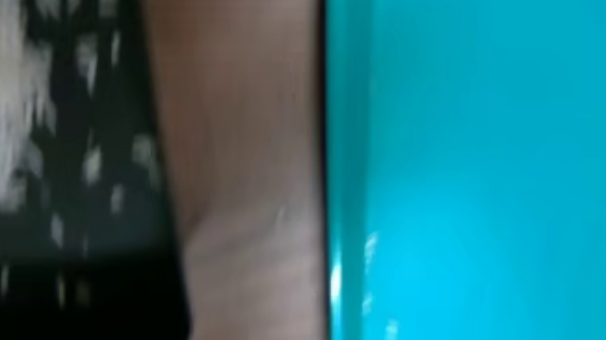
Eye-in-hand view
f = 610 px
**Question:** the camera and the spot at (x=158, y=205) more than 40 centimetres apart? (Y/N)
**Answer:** N

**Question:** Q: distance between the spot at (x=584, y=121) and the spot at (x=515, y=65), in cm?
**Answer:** About 3.9 centimetres

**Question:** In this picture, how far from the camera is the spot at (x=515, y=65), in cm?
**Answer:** About 21.6 centimetres

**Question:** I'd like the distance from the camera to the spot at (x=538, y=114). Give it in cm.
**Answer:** About 22.4 centimetres

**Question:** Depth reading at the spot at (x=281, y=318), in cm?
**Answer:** About 25.7 centimetres

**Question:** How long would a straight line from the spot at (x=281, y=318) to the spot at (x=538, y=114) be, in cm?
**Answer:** About 13.5 centimetres

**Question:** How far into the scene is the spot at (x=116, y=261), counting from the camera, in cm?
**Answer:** About 23.6 centimetres

